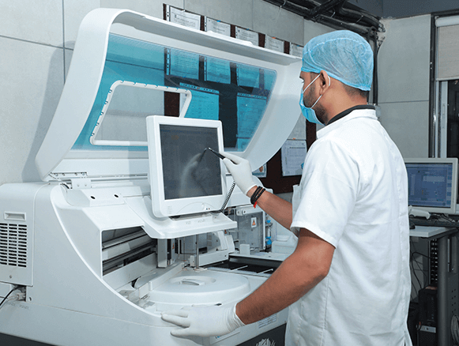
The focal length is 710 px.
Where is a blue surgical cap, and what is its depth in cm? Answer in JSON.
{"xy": [340, 58], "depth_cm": 214.3}
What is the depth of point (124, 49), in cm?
233.4
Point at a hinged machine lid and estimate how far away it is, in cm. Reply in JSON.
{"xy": [163, 87], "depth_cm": 254.0}
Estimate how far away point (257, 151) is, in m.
3.020
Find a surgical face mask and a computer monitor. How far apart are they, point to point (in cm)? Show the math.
Surgical face mask: at (309, 109), depth ~ 228.3 cm
Computer monitor: at (185, 165), depth ~ 236.5 cm
Offset across the image ~ 44.4 cm
Depth offset = 236.5 - 228.3 = 8.2 cm
Distance = sqrt(offset across the image**2 + depth offset**2) = sqrt(44.4**2 + 8.2**2) = 45.2 cm
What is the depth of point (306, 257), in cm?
192.5
